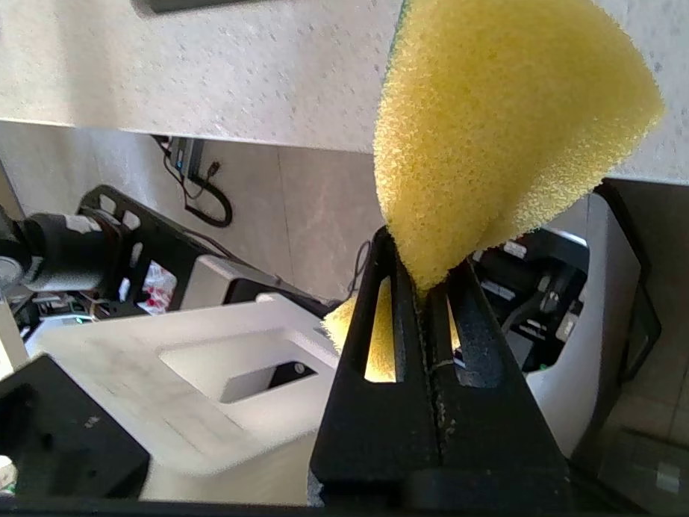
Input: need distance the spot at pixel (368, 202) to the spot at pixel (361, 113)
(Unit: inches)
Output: The distance is about 44.4 in.
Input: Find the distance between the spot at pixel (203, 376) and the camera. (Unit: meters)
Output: The spot at pixel (203, 376) sits about 0.347 m away.
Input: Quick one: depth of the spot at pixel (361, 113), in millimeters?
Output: The camera is 322 mm from the spot at pixel (361, 113).
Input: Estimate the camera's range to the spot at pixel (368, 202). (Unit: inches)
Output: That's 56.9 in.
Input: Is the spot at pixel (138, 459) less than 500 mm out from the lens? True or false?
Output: true
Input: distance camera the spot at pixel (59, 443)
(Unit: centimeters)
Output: Roughly 22.4 cm.
